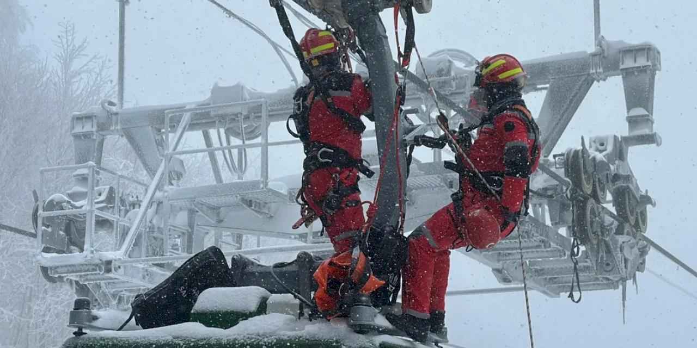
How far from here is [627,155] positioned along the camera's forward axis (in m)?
11.1

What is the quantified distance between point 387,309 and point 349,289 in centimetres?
55

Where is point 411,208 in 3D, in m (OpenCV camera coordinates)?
(0.65, 0.36, 9.80)

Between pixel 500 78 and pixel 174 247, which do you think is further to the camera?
pixel 174 247

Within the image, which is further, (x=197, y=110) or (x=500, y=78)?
(x=197, y=110)

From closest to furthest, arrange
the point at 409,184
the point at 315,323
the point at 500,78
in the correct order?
1. the point at 315,323
2. the point at 500,78
3. the point at 409,184

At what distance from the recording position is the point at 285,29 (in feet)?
15.9

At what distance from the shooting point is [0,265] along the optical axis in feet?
98.5

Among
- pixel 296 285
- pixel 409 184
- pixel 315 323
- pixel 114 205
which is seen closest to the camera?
pixel 315 323

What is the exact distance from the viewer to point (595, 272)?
1059 cm

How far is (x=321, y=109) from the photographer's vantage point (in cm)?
527

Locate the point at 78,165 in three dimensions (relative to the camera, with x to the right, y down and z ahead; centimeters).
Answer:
(-316, -11, 1104)

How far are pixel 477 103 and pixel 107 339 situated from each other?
8.61 ft

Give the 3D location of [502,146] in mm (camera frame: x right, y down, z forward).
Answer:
(843, -150, 5148)

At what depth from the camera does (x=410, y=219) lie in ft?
31.8

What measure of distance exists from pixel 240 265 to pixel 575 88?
21.0ft

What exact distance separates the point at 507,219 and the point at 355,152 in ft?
3.01

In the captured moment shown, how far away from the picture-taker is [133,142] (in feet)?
38.6

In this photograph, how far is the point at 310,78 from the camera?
5.27 meters

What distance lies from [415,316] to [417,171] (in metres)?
4.89

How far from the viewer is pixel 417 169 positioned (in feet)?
30.2

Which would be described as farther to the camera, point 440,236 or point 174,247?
point 174,247

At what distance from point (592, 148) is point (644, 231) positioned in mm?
1422
